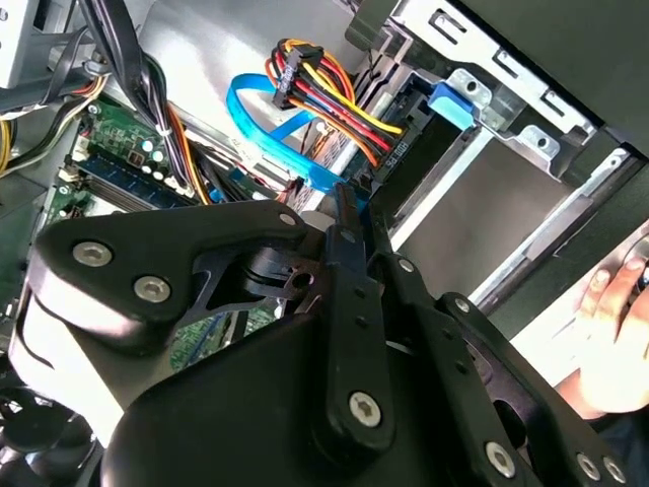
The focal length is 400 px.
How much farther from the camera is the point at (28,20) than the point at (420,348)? ~3.7 cm
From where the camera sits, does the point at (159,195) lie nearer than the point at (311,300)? no
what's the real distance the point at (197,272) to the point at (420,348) ~5.4 cm
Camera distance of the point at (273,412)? ~6.7 cm
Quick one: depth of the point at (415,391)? ~8.5 cm
